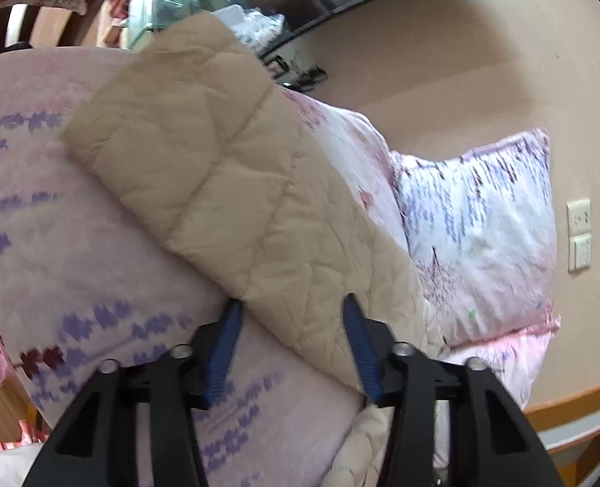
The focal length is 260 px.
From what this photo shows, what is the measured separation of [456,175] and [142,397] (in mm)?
509

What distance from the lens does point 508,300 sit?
37.1 centimetres

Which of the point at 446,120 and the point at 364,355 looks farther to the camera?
the point at 446,120

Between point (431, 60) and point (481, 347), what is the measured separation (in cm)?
67.8

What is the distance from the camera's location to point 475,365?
0.213ft

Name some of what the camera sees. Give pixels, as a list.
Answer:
- socket (578,229)
- jacket sleeve (218,173)

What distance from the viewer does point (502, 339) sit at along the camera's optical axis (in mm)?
403

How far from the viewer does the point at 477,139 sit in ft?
1.491

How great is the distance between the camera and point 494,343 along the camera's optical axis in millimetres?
413

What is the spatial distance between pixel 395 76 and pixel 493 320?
591mm

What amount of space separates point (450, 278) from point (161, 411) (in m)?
0.472

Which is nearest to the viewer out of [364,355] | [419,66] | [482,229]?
[364,355]

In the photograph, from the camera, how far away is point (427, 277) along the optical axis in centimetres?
42.4

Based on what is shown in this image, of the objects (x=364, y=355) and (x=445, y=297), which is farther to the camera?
(x=445, y=297)

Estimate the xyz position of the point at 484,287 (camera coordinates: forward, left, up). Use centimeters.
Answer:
(38.6, -34.3, -8.2)

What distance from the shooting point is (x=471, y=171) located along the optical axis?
387 millimetres

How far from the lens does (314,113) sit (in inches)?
10.11

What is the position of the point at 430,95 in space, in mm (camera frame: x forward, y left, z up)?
(480, -312, 348)
